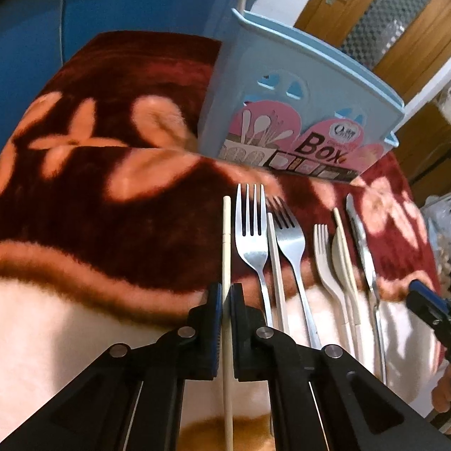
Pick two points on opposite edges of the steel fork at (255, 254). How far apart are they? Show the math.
Physical size: about 1.9 cm
Endpoints: (240, 256), (267, 254)
Size in the image = sqrt((267 - 240)^2 + (256 - 254)^2) = 27 px
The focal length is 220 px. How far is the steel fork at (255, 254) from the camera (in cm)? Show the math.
Depth = focal length * physical size / size in the image = 220 * 1.9 / 27 = 15.5 cm
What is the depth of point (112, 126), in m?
0.164
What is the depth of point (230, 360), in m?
0.107
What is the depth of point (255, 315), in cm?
9.6
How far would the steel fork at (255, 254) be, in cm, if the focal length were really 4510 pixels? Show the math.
Depth = focal length * physical size / size in the image = 4510 * 1.9 / 27 = 317.4 cm
